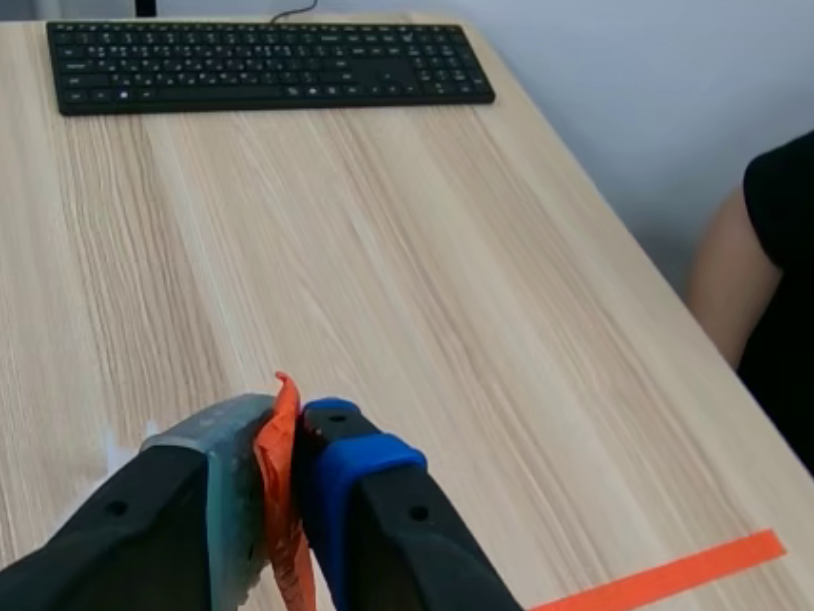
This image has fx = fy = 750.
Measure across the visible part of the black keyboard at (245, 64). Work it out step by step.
Physical size ≈ 40.3 cm
Opposite edges: (55, 69), (477, 60)
Apparent size = sqrt((477 - 55)^2 + (69 - 60)^2) = 422 px
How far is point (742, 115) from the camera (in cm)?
78.1
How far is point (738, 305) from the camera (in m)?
0.717
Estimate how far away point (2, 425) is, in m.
0.459
